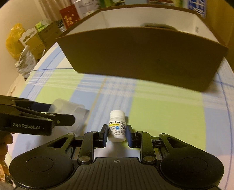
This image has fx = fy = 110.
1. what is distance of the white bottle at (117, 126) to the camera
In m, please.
0.135 m.
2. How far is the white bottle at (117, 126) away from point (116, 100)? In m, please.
0.090 m.
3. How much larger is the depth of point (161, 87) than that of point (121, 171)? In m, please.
0.164 m.
